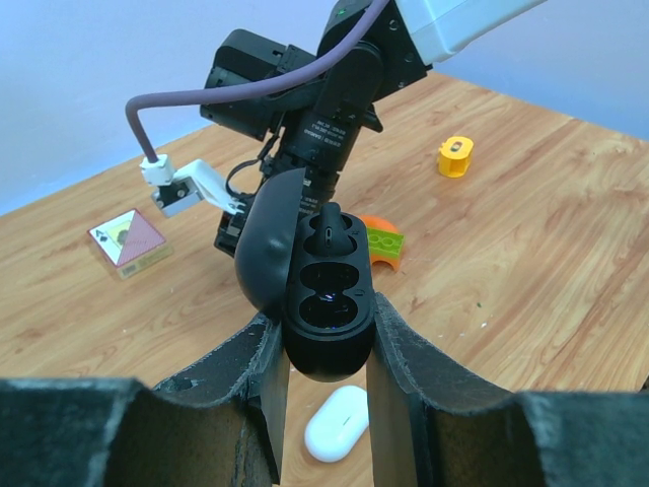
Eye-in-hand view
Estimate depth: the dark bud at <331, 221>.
The distance between the camera and the dark bud at <331, 221> comes out to 13.6cm.
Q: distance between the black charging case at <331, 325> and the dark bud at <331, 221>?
distance from the black charging case at <331, 325> to the dark bud at <331, 221> is roughly 3.8cm
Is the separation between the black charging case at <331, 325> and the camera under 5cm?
no
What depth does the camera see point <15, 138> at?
The camera is separated from point <15, 138> by 59.3cm.
